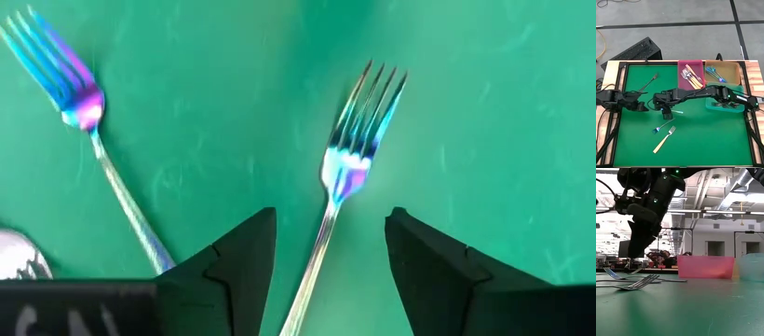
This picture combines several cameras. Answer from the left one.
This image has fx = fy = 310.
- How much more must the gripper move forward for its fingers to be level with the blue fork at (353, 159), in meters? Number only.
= 0.056
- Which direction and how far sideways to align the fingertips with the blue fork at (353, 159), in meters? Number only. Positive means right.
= +0.016
